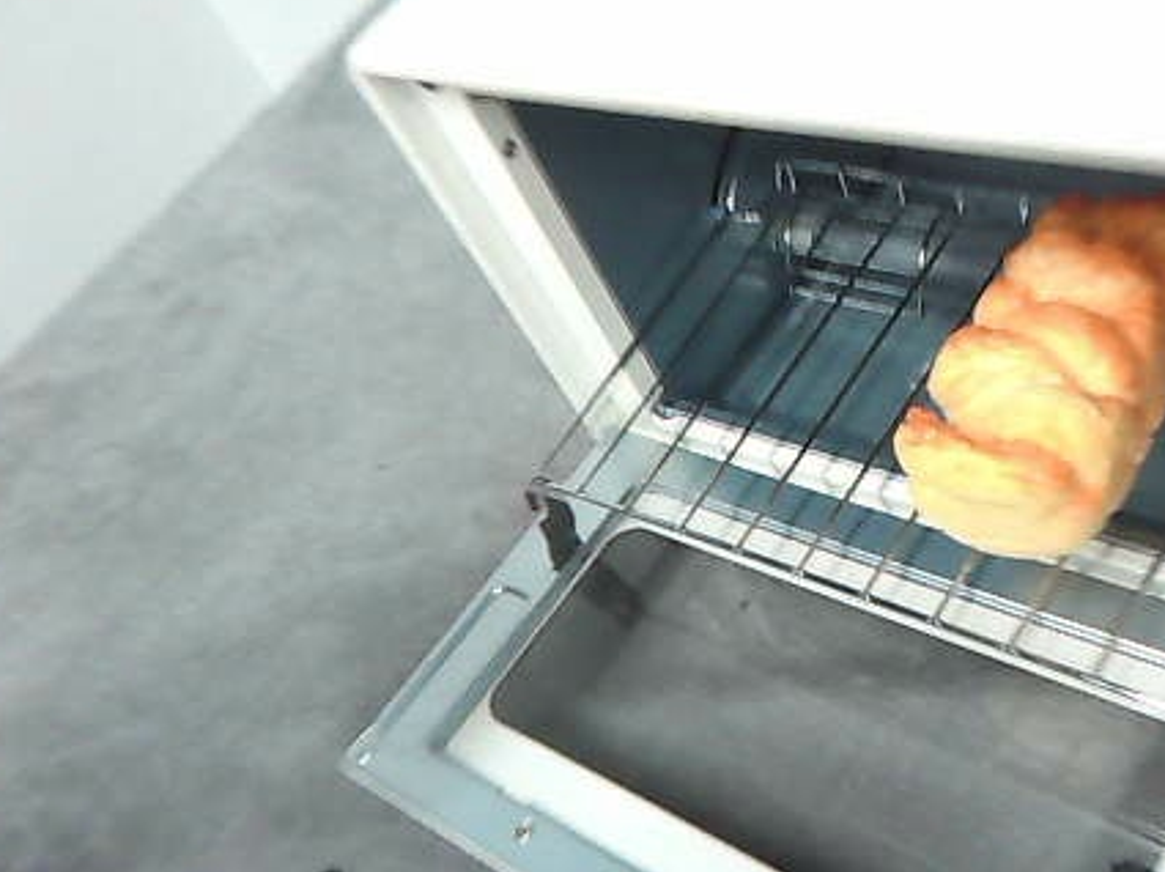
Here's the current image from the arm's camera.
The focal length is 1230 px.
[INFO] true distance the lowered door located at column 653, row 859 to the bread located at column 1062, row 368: 18.1 cm.
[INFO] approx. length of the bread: 10.3 cm.
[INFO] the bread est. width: 5.5 cm.
